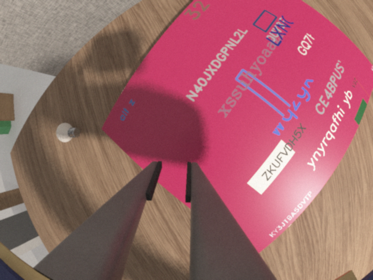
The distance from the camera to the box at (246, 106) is 0.110 m.
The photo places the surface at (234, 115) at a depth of 0.113 m.
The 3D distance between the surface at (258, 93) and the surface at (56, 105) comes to 0.260 m.
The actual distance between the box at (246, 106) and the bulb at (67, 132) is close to 0.191 m.
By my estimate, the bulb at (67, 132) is 0.160 m from the camera.
